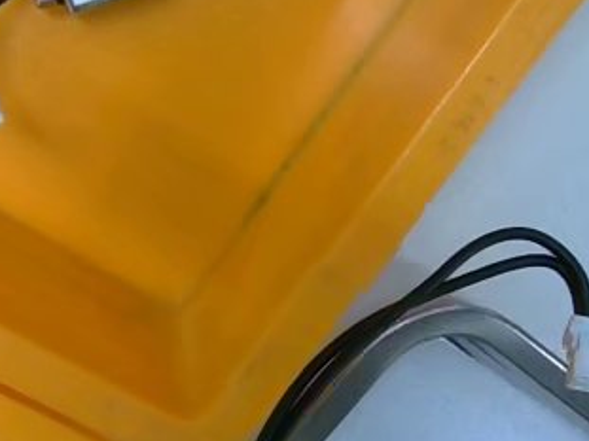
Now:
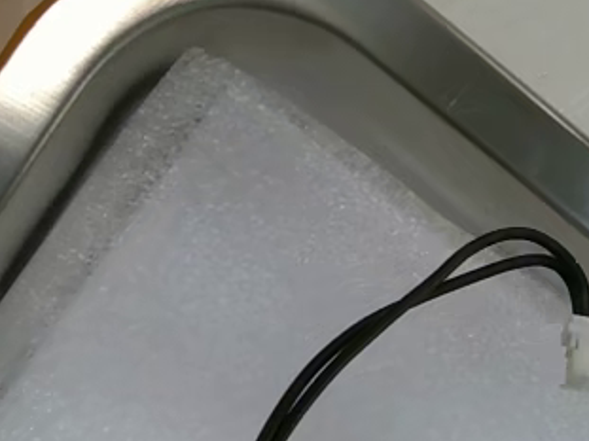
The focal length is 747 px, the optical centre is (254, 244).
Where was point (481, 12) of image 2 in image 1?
[544, 286]
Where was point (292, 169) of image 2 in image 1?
[450, 360]
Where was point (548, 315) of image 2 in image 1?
[558, 419]
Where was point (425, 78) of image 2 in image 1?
[521, 359]
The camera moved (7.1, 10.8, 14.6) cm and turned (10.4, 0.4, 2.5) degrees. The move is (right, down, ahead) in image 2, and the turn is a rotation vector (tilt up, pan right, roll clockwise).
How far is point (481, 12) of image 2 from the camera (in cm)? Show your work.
Match in image 1: (544, 286)
Lens distortion: small
With the camera's turn undone = (544, 286) rotated by (-10.4, -0.4, -2.5) degrees = (550, 412)
Disparity in y = 412 - 12 = 400 px
Pixels from centre = 412 - 244 = 168 px
Depth = (focal length × move down - pixels from centre × move ahead) / disparity = (747 × 10.8 - 168 × 14.6) / 400 = (8067.6 - 2452.8) / 400 = 5614.8 / 400 = 14.0 cm
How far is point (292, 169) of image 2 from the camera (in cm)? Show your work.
Match in image 1: (450, 360)
Lens distortion: small
With the camera's turn undone = (450, 360) rotated by (-10.4, -0.4, -2.5) degrees = (461, 495)
Disparity in y = 495 - 169 = 326 px
Pixels from centre = 495 - 244 = 251 px
Depth = (focal length × move down - pixels from centre × move ahead) / disparity = (747 × 10.8 - 251 × 14.6) / 326 = (8067.6 - 3664.6) / 326 = 4403 / 326 = 13.5 cm
